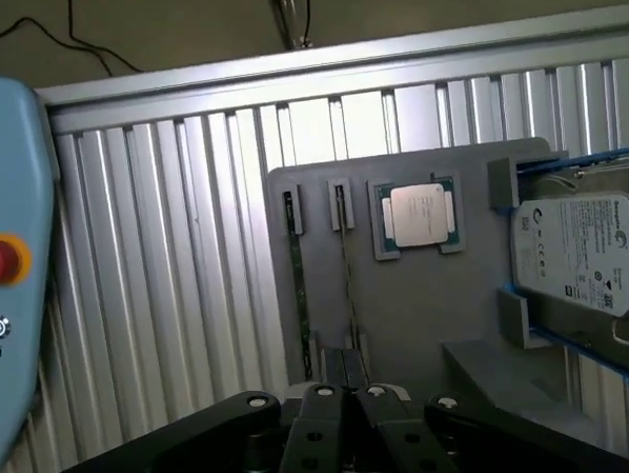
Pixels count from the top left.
Input: What depth does the camera see the spot at (54, 348) at?
Output: 0.329m
Input: what is distance between the spot at (36, 99) and the spot at (405, 386)
Output: 0.339m
Input: Is the spot at (47, 28) at less than 3m from the camera? True or false?
Output: true
Input: What's the z-distance of the spot at (36, 99) from the camera?
Output: 0.288m
